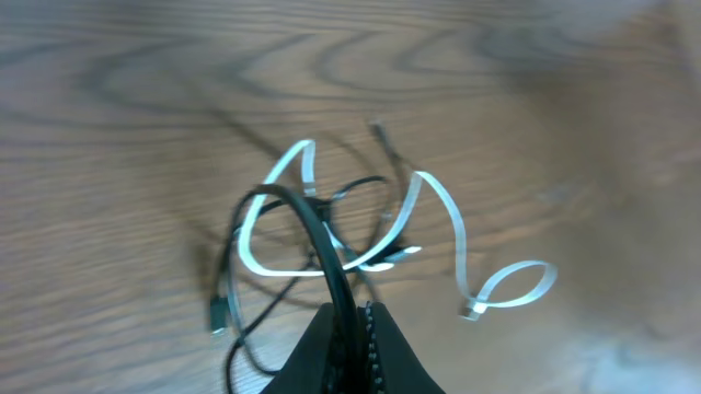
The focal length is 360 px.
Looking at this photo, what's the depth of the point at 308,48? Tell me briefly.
Somewhere near 37 cm.
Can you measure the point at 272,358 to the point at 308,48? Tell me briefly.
About 31 cm.
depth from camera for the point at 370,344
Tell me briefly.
8 cm from the camera.
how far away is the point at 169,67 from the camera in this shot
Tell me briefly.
Estimated at 32 cm.
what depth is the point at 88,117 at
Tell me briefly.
About 28 cm.
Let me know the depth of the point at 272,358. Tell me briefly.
About 31 cm from the camera.
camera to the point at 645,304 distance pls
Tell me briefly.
Somewhere near 52 cm.
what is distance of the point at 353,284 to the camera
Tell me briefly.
35 cm.
